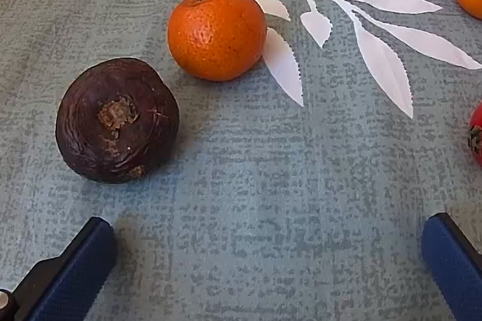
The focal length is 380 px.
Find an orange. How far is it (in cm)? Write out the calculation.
Location: (215, 29)
Opposite edges: (168, 22), (263, 42)
Apparent size = √((263 − 168)² + (42 − 22)²) = 97 px
Actual size ≈ 3.6 cm
Depth = focal length × actual size / apparent size = 380 × 3.6 / 97 = 14.1 cm
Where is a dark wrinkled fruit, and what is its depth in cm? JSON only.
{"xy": [117, 115], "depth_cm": 11.0}
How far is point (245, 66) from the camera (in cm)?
14.0
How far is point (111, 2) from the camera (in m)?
0.181
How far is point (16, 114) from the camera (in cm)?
13.4
